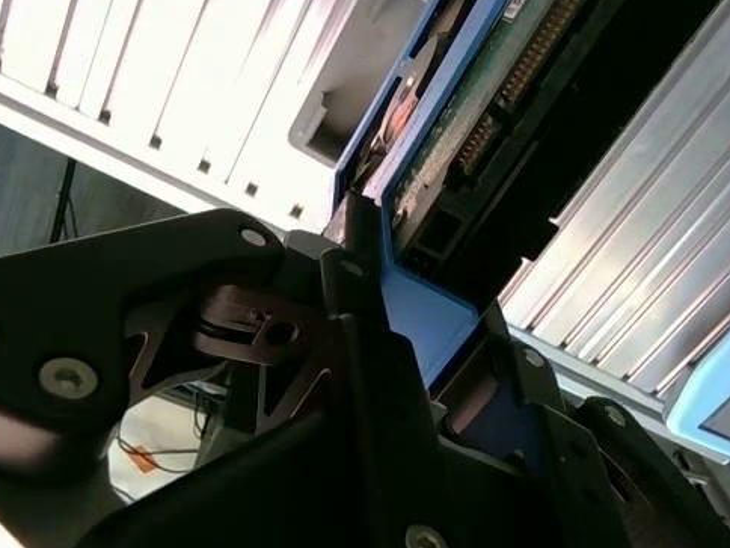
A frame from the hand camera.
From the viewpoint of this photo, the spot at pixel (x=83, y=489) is 0.069m away.
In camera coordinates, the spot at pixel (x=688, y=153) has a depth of 0.472m.
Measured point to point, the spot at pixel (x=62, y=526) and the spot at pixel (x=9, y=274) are 0.033m apart.
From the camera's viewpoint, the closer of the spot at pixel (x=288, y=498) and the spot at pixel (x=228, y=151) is the spot at pixel (x=288, y=498).
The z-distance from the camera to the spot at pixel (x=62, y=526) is 0.065m.
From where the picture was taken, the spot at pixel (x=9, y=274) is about 0.078m away.
